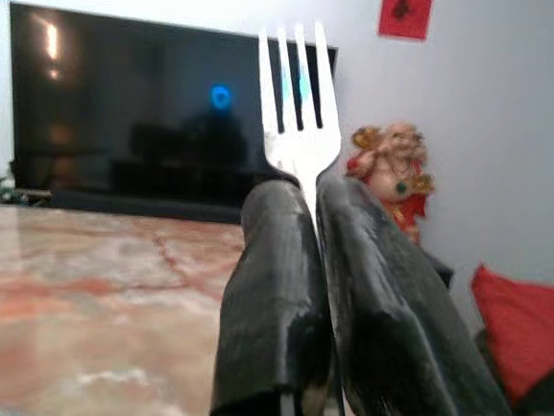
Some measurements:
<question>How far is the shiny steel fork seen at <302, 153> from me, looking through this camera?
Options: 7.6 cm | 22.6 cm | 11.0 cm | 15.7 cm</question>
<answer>11.0 cm</answer>
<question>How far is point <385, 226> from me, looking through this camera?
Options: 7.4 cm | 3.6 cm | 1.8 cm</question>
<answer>7.4 cm</answer>
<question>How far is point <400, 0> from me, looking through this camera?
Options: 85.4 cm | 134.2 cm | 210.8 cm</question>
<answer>134.2 cm</answer>
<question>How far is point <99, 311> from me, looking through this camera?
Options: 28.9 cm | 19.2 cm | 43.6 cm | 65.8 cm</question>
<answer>43.6 cm</answer>
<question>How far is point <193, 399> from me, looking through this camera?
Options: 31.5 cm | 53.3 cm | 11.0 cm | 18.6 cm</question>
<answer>31.5 cm</answer>
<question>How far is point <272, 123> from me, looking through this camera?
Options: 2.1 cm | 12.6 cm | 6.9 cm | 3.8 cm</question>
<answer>12.6 cm</answer>
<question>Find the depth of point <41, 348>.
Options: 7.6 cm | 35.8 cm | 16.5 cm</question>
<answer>35.8 cm</answer>
